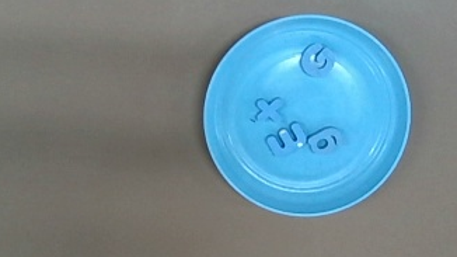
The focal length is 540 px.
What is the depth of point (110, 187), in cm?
56.5
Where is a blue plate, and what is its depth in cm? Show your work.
Position in the image: (307, 110)
Edge pixels: (203, 115), (410, 115)
Apparent size = 410 - 203 = 207 px
Actual size: about 19.7 cm
Distance from the camera = focal length * actual size / apparent size = 540 * 19.7 / 207 = 51.4 cm
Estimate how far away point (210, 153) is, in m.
0.554
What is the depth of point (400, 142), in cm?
52.2
